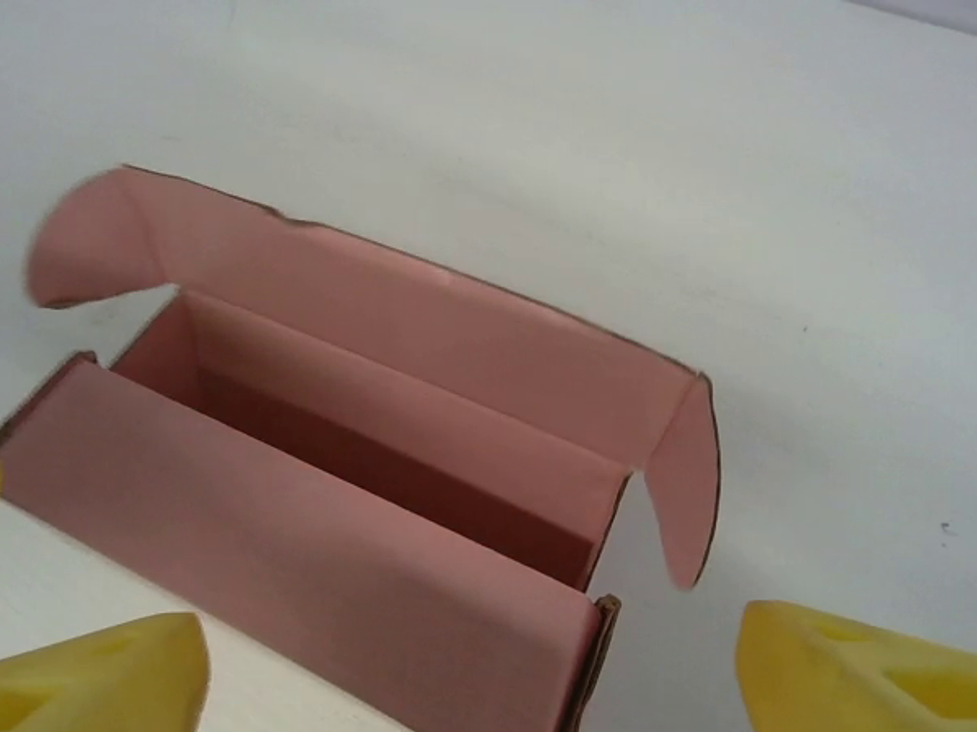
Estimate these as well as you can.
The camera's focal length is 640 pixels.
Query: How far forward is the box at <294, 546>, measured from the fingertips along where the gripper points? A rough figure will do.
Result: ~4 cm.
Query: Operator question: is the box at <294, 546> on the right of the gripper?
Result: Nope.
